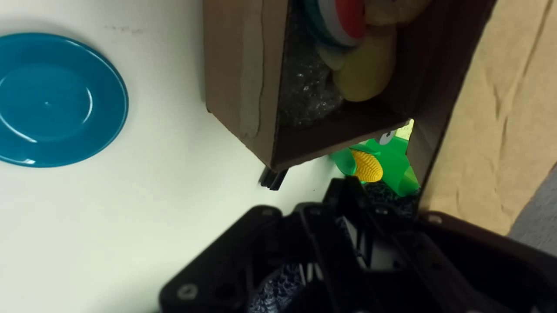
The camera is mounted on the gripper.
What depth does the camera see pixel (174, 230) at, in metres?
0.364 m
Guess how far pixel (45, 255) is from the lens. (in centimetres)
29.3 cm
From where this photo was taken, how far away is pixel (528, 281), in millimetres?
93 mm
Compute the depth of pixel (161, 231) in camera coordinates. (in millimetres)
355 mm
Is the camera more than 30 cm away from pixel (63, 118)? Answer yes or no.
no
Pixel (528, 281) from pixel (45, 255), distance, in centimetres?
35.3 cm
